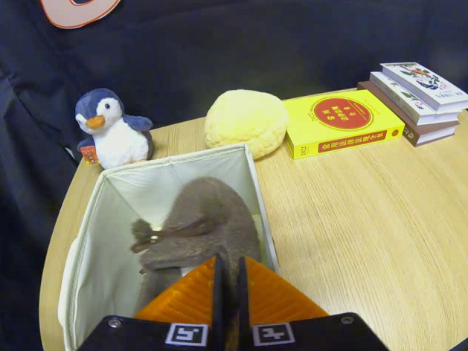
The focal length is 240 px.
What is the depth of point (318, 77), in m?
0.658
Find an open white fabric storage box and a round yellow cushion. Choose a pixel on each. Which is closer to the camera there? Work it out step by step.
Open white fabric storage box: at (104, 241), depth ~ 23.4 cm
Round yellow cushion: at (245, 120), depth ~ 41.5 cm
Comparison: 23.4 < 41.5
Closer: open white fabric storage box
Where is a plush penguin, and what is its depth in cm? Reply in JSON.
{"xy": [113, 130], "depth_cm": 43.9}
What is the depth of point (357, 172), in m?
0.412
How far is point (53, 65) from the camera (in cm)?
57.1
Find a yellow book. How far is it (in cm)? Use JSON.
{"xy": [340, 121], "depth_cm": 47.1}
